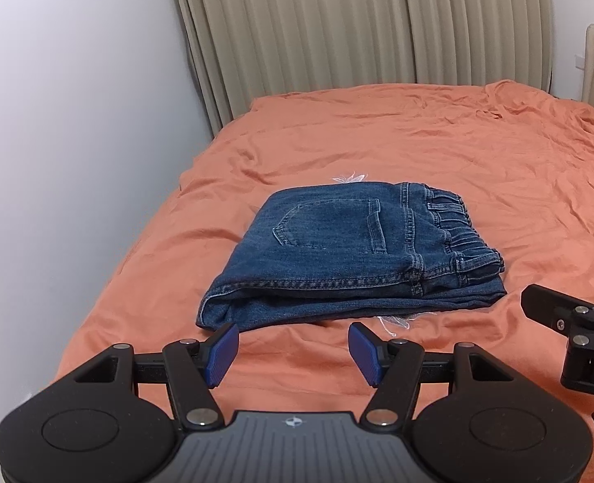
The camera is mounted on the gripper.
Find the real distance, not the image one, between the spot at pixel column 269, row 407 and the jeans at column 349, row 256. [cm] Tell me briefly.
Approximately 16.3 cm.

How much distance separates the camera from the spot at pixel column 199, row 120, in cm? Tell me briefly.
Around 180.4 cm.

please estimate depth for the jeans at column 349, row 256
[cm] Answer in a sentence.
The jeans at column 349, row 256 sit about 30.0 cm away.

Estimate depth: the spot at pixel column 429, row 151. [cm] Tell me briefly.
Approximately 64.1 cm.

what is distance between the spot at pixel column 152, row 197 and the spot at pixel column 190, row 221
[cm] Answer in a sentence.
It's about 97.8 cm.

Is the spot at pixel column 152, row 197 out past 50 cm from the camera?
yes

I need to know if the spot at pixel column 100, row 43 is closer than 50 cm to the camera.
no

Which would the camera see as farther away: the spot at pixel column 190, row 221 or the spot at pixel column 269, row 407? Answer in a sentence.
The farther one is the spot at pixel column 190, row 221.

